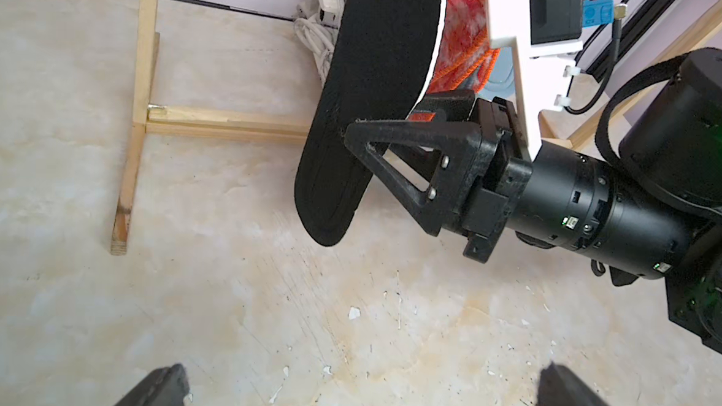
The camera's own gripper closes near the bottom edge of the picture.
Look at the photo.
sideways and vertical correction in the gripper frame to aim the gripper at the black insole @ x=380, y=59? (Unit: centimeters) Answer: right by 1.7 centimeters, up by 2.2 centimeters
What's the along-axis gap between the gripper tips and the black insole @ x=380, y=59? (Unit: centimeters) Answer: 20.1 centimeters
